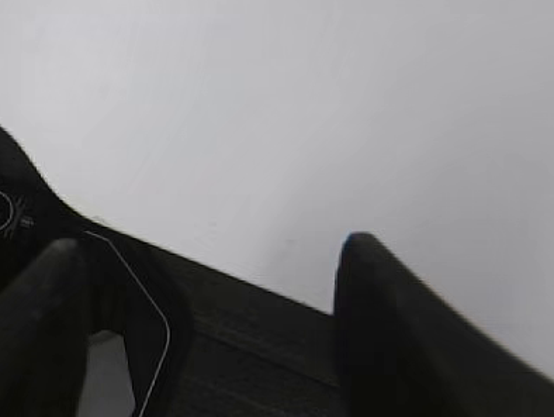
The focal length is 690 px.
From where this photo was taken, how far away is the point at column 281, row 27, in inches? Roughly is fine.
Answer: 11 inches
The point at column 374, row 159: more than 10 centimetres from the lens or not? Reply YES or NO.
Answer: YES
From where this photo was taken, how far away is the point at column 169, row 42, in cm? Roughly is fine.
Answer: 27 centimetres
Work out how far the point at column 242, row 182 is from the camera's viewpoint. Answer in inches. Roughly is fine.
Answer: 11 inches
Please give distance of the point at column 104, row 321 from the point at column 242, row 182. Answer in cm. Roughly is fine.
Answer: 63 centimetres
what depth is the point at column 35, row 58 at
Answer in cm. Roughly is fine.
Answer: 27 centimetres
